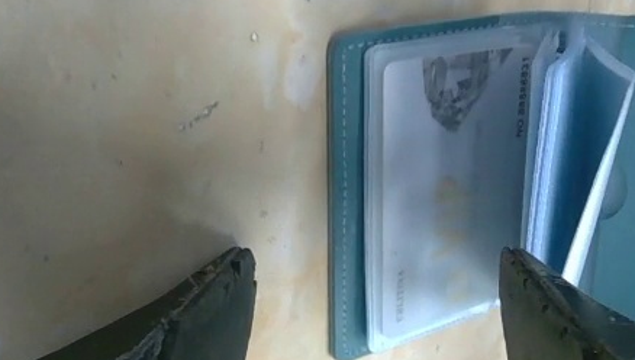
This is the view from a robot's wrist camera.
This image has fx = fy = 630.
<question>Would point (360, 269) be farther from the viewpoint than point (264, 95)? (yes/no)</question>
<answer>Yes.</answer>
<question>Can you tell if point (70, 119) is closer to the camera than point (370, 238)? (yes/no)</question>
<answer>Yes.</answer>
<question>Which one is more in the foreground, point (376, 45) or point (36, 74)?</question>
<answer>Point (36, 74).</answer>
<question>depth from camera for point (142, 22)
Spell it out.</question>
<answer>Twelve centimetres.</answer>
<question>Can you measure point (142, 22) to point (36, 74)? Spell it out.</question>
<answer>Two centimetres.</answer>
